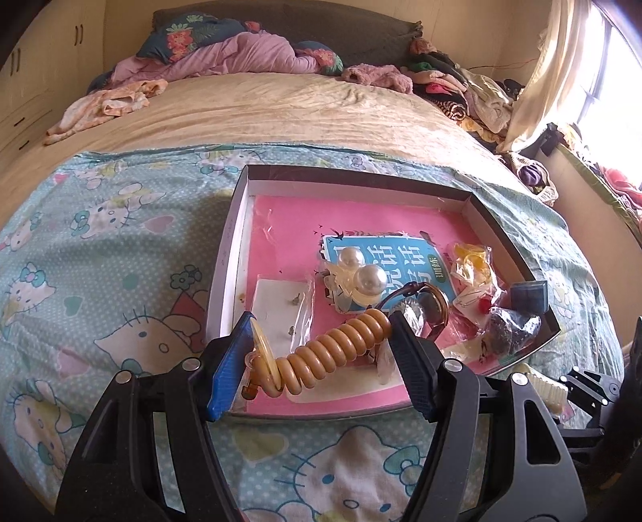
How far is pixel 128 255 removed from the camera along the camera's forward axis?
0.577 feet

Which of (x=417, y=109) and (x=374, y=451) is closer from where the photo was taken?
(x=374, y=451)

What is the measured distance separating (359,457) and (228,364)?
10.9 cm

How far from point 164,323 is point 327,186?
208 millimetres

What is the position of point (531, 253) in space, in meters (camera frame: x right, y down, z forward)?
(0.317, -0.004, 0.271)

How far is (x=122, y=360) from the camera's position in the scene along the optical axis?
115 millimetres

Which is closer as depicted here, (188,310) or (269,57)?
(188,310)

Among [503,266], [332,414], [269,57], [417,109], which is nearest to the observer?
[332,414]

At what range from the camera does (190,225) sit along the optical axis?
20.8 cm

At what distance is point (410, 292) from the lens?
0.172 metres

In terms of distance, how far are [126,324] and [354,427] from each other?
0.578ft

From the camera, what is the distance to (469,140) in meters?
0.702

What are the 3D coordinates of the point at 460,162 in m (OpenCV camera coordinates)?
(0.336, -0.224, 0.496)

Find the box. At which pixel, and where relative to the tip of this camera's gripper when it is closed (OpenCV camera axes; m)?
[400, 184], offset (0.095, -0.119, 0.145)

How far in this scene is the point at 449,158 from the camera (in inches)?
19.54

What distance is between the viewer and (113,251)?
0.173 metres

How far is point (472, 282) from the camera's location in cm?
18.7

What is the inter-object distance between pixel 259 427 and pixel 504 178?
73.8cm
